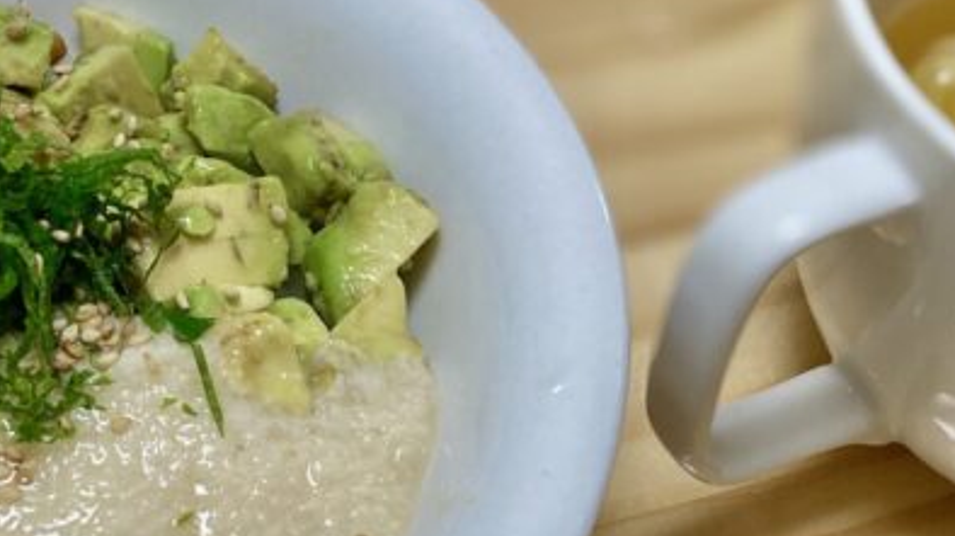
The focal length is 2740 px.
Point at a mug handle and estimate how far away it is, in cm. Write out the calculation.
Position in the image: (733, 297)
Opposite edges: (706, 479), (835, 139)
Apparent size = √((835 − 706)² + (479 − 139)²) = 364 px
Actual size ≈ 4.7 cm
Distance from the camera = focal length × actual size ÷ apparent size = 2740 × 4.7 ÷ 364 = 35.4 cm
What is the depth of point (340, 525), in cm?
36.2
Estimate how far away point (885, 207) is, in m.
0.353
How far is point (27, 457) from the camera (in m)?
0.366
